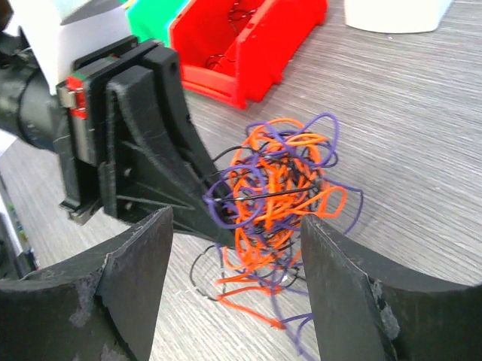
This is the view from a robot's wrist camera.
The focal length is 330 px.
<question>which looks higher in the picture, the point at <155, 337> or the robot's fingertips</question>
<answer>The robot's fingertips are higher in the picture.</answer>
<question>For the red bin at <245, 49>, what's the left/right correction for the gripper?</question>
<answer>Roughly 0.006 meters to the right for the red bin at <245, 49>.</answer>
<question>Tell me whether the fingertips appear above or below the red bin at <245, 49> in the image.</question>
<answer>In the image, the fingertips are below the red bin at <245, 49>.</answer>
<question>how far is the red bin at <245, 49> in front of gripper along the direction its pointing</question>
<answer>That'd be 0.204 meters.</answer>
